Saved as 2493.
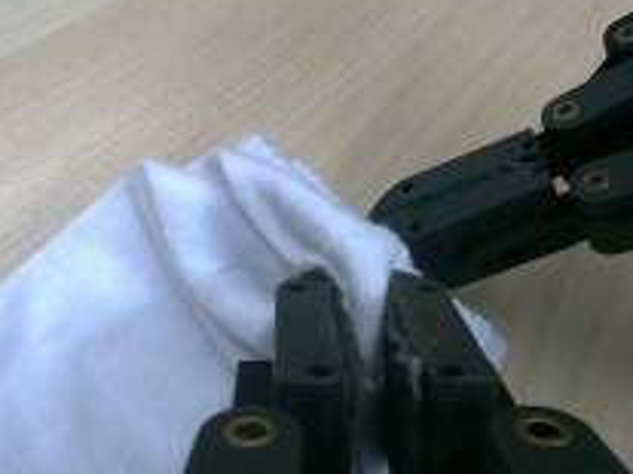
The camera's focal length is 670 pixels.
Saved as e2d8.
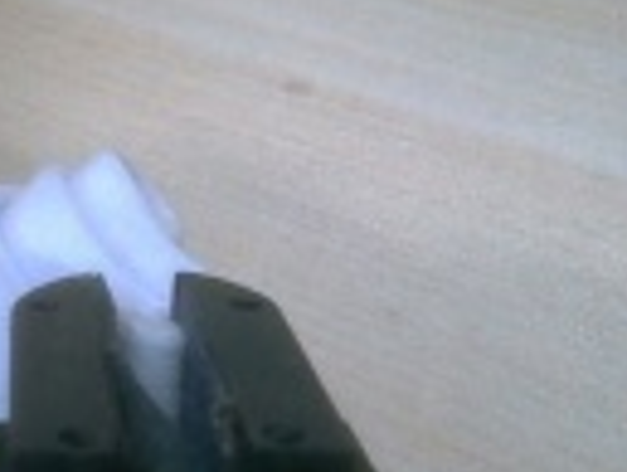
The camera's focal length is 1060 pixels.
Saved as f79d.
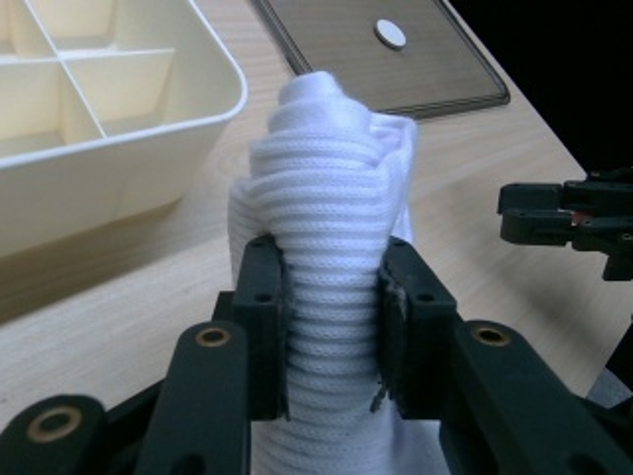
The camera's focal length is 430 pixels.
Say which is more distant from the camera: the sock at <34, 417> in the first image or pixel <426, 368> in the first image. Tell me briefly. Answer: The sock at <34, 417> in the first image sits farther back.
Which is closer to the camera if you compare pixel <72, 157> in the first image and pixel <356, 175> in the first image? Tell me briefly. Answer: It looks like pixel <72, 157> in the first image is nearer.
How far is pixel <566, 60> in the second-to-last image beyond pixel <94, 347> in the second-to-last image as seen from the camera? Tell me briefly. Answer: I'd say 7.1 centimeters.
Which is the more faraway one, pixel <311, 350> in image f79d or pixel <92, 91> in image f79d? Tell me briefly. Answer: Pixel <92, 91> in image f79d is more distant.
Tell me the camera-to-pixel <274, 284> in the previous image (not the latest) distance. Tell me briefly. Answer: About 15.3 centimeters from the camera.
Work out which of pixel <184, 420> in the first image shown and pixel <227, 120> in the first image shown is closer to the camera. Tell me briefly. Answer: Closer: pixel <184, 420> in the first image shown
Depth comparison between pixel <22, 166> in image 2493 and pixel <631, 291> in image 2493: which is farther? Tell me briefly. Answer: I'd go with pixel <631, 291> in image 2493.
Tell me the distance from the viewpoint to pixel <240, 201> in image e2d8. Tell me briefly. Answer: Somewhere near 15.9 centimeters.
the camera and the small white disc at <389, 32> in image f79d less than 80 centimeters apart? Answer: Yes.
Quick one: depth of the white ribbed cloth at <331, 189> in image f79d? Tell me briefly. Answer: Close to 9.4 centimeters.
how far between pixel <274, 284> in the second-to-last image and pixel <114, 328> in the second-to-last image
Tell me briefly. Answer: It comes to 6.5 centimeters.
